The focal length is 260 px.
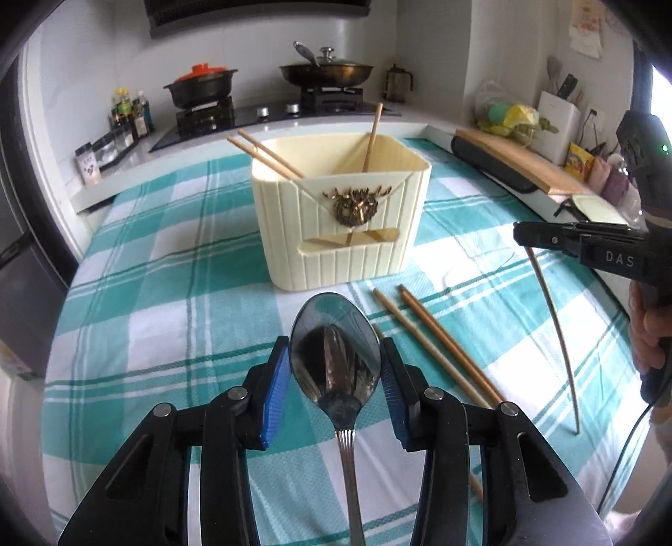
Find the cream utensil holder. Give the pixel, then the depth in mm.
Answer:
[340,227], 222 mm

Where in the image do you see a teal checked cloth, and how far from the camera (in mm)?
(168, 294), 261 mm

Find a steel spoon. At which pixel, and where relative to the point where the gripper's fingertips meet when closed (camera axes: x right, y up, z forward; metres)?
(336,349), offset (0.001, 0.005, -0.023)

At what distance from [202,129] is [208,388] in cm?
72.1

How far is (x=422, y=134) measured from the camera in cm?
64.9

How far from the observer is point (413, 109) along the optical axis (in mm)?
814

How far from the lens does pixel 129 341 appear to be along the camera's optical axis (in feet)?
0.701

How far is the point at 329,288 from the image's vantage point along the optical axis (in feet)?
0.895

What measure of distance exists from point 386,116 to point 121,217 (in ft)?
2.474

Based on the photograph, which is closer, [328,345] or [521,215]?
[328,345]

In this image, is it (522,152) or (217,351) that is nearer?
(217,351)

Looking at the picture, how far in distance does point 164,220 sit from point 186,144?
0.287m

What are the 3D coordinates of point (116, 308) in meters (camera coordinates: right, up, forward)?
(-0.277, -0.038, 0.242)

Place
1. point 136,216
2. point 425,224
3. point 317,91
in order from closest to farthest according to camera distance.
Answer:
point 425,224 → point 136,216 → point 317,91

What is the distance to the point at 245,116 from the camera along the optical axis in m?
0.666

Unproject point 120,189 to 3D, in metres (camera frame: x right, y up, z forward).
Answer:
(-0.530, 0.221, 0.453)

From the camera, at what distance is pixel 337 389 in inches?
4.00

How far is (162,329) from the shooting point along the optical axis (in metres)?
0.228

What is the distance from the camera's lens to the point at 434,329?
0.235 m

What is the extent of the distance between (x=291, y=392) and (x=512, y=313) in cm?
25.4
